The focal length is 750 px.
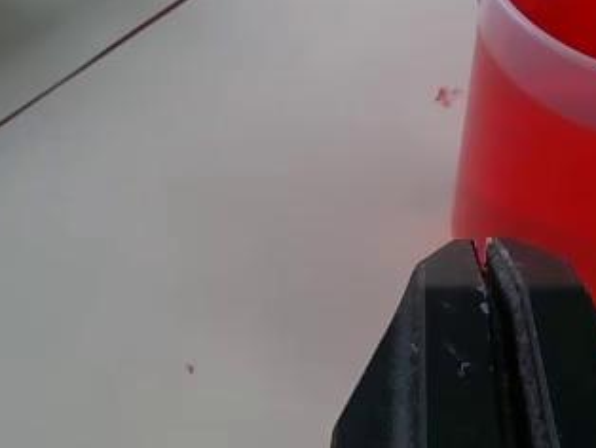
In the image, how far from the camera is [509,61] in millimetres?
174

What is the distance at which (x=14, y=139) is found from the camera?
286 millimetres

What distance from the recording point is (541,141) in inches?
6.98

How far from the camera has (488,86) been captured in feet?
0.620

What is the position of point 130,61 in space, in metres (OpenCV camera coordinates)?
(-0.067, -0.066, 0.315)

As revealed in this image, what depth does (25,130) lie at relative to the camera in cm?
29.0

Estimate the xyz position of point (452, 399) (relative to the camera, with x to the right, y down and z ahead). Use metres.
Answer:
(0.013, 0.015, 0.063)

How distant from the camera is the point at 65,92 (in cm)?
30.3

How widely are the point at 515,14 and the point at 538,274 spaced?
0.365 feet

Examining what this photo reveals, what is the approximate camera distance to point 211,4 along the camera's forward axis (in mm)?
339

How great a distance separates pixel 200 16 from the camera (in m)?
0.334

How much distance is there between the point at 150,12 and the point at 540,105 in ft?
0.701

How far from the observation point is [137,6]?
1.115 feet

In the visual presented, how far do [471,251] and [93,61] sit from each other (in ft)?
0.874

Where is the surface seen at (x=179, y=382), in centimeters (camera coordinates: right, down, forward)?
(-3.3, 4.5, 22.2)
